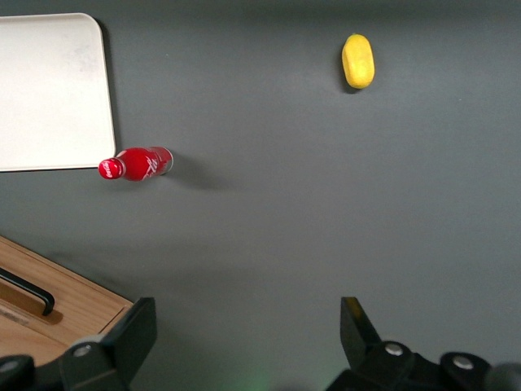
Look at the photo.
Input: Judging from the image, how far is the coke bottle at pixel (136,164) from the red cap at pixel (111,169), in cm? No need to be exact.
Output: 4 cm
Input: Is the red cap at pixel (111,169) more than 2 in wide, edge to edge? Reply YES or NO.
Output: NO
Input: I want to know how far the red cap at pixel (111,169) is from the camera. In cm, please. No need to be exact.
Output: 41 cm
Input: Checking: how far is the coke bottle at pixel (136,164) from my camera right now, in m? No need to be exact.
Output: 0.44 m
